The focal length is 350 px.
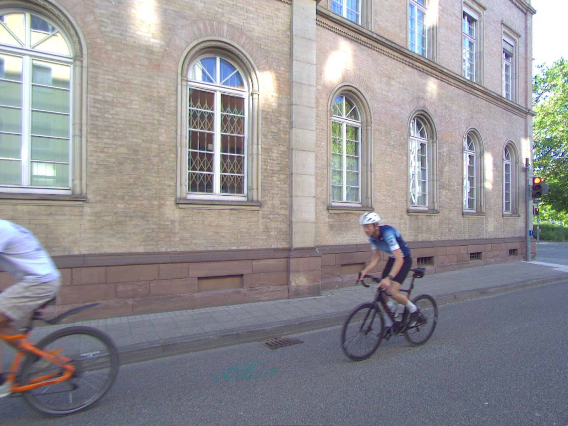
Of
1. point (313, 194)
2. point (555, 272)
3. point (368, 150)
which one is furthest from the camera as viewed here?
point (555, 272)

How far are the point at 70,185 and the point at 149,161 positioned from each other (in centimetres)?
119

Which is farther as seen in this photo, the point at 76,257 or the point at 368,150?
the point at 368,150

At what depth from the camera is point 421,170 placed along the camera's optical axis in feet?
34.8

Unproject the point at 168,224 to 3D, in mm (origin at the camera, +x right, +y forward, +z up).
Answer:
(-1953, 5946, -185)

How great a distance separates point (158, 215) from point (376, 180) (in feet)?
17.8

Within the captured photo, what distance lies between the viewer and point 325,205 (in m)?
7.81

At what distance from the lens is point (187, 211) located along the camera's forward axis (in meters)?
6.10

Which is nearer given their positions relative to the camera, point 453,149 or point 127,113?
point 127,113

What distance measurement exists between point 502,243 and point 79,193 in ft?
45.3

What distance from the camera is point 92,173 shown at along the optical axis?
17.8ft

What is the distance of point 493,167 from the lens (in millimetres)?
12835

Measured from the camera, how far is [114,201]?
220 inches

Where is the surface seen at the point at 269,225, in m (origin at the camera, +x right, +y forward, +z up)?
(-0.28, 6.76, -0.24)

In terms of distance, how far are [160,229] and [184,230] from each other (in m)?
0.40

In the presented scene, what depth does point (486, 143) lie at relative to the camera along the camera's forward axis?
1247 cm

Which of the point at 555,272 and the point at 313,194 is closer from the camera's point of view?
the point at 313,194

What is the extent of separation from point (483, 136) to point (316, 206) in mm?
8403

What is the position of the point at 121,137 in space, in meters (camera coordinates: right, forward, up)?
(-2.58, 5.63, 1.15)

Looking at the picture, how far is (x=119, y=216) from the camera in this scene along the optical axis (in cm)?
562

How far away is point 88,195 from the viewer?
543cm

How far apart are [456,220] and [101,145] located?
10.2m

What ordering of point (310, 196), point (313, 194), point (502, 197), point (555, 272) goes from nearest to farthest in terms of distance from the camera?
1. point (310, 196)
2. point (313, 194)
3. point (555, 272)
4. point (502, 197)
